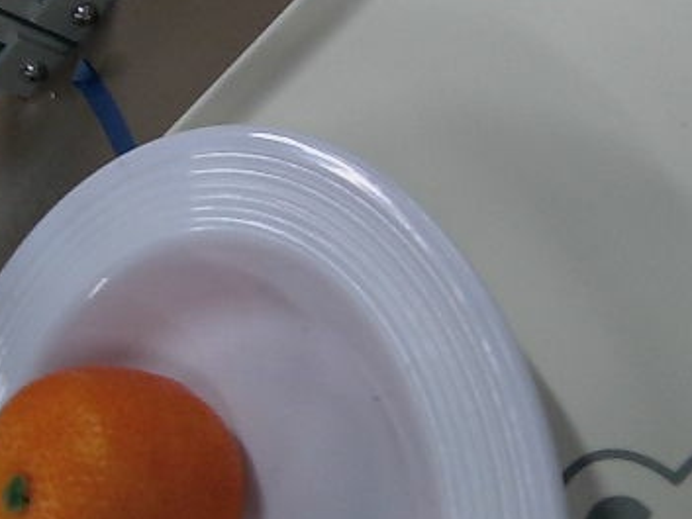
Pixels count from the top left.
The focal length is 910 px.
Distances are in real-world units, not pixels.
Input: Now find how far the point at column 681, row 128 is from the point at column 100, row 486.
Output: 15.2 cm
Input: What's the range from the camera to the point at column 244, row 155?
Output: 21.2 cm
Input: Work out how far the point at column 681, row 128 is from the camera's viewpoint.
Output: 21.0 cm
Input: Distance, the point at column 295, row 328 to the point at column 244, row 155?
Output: 4.3 cm
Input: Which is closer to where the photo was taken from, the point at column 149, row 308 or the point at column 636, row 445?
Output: the point at column 636, row 445
